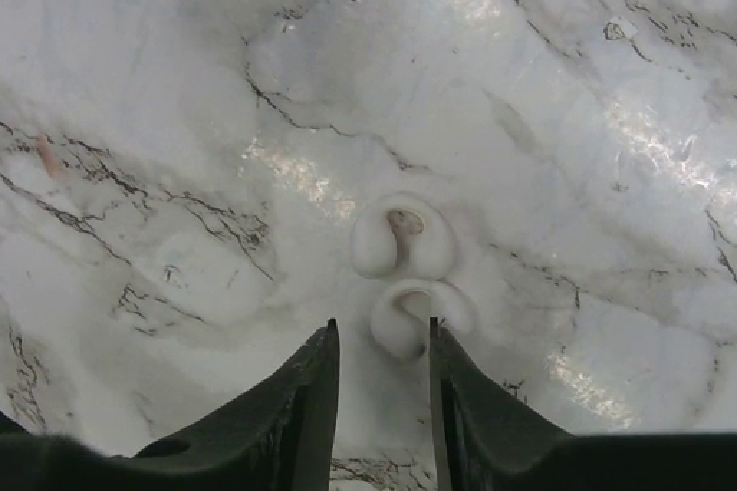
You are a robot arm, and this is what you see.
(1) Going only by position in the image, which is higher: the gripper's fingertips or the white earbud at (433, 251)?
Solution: In the image, the white earbud at (433, 251) appears higher than the gripper's fingertips.
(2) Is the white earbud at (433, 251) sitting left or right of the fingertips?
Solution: Hmm, right.
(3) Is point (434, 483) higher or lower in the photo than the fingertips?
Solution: Point (434, 483) is lower in the photo.
